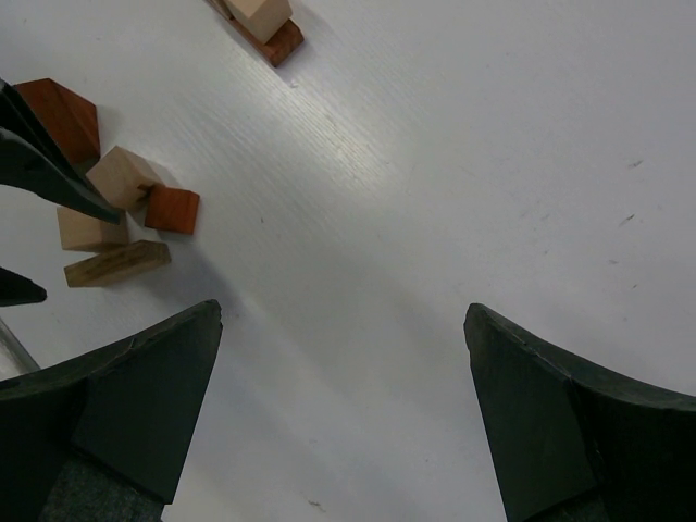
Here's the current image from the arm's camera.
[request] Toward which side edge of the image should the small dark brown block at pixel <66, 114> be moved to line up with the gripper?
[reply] right
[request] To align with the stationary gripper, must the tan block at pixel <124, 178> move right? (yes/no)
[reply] yes
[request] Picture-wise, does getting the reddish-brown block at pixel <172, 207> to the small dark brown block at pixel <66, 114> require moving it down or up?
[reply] up
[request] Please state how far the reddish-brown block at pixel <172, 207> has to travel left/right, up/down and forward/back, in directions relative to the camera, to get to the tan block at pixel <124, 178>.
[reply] 1.1 inches left, 0.7 inches up and 0.4 inches back
